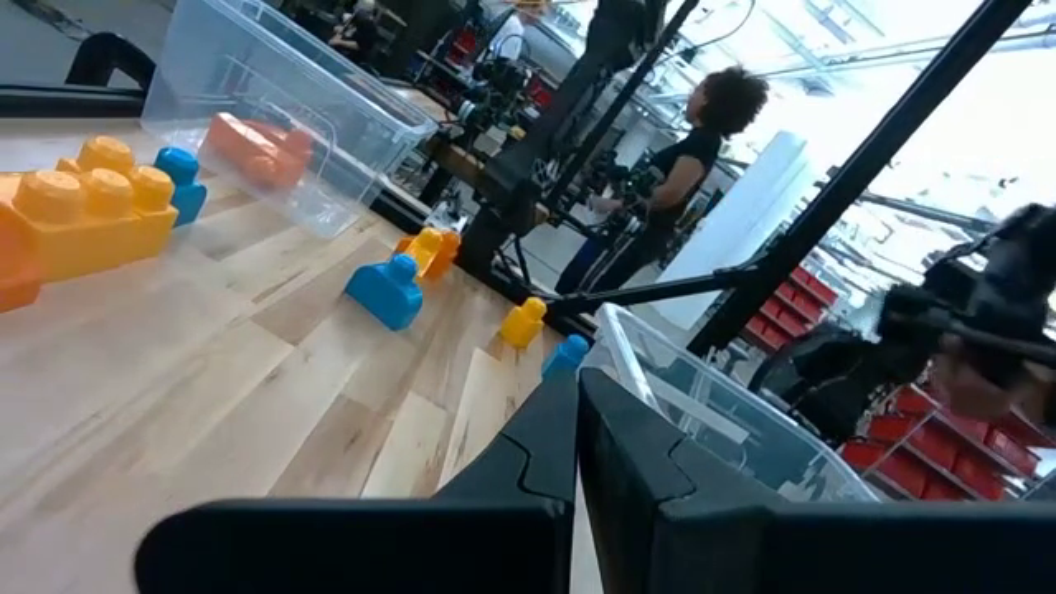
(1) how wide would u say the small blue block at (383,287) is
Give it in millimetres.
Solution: 63 mm
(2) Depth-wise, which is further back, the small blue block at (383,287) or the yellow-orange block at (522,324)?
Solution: the yellow-orange block
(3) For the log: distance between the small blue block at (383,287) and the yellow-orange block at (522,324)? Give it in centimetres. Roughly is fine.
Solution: 20 cm
